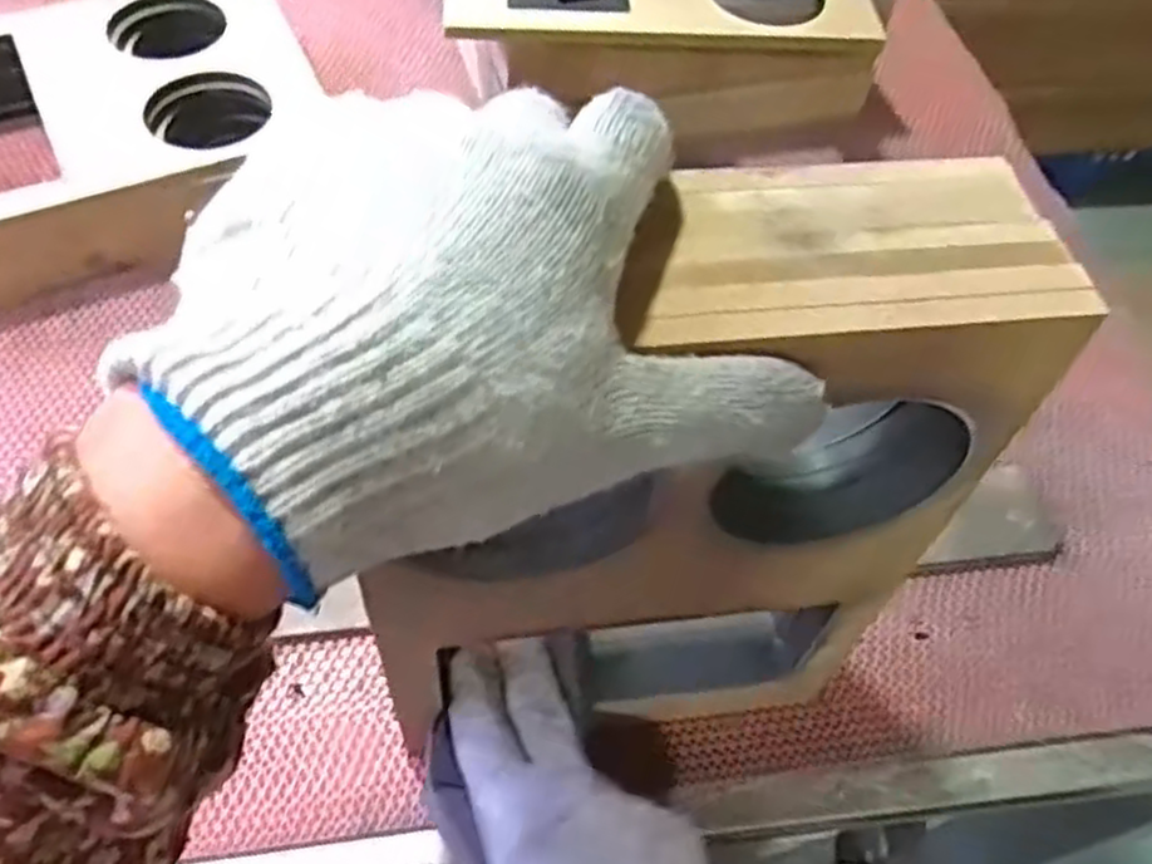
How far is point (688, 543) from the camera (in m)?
0.298
